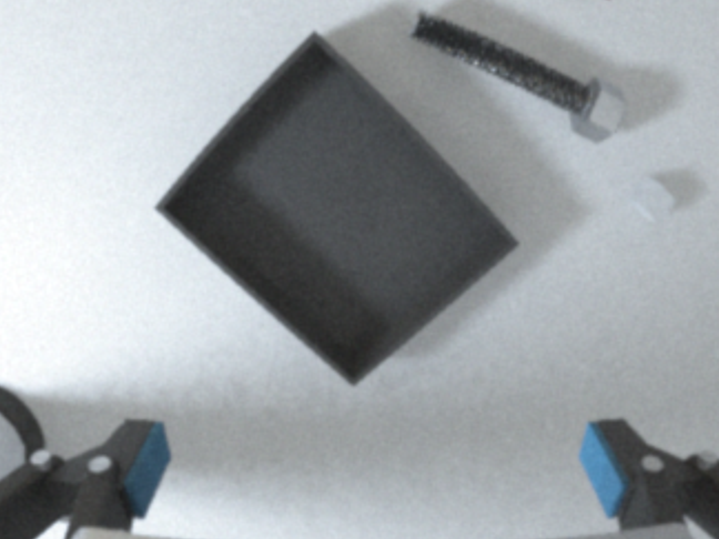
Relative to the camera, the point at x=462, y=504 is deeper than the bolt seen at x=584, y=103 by 12 cm.
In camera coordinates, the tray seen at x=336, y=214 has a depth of 32 cm.
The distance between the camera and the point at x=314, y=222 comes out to 32 cm.
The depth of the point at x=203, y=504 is 40 cm.
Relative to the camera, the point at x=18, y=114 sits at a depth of 30 cm.
